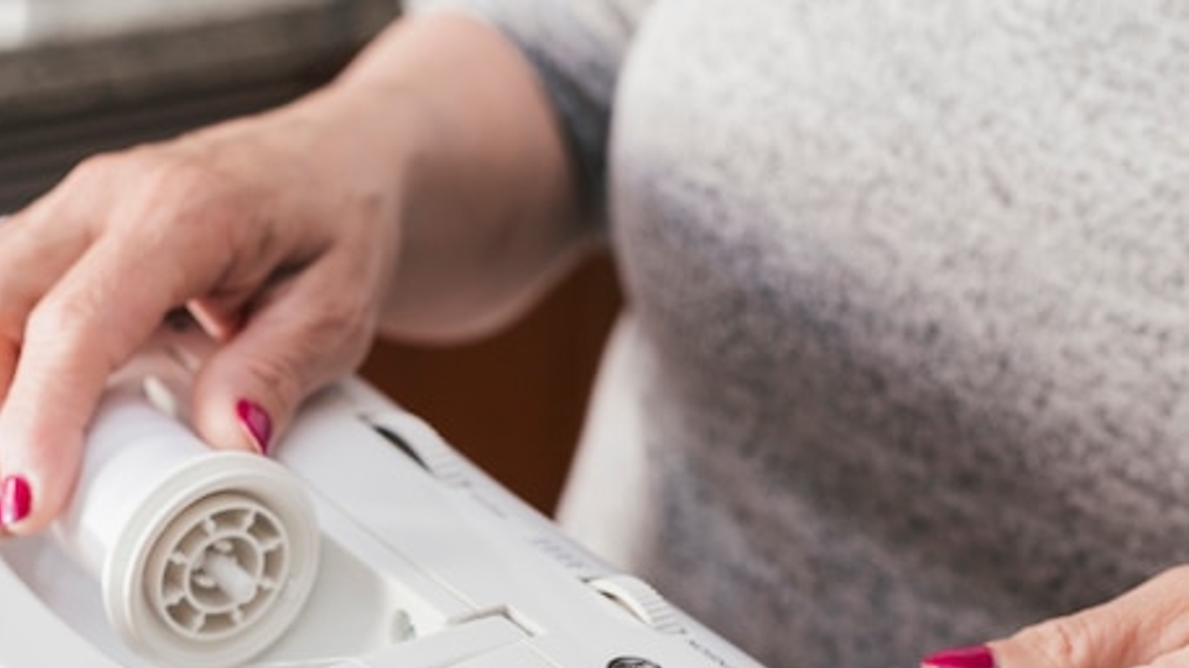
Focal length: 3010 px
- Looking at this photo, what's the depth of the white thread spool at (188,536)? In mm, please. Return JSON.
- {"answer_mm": 525}
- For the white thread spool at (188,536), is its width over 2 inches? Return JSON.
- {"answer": false}
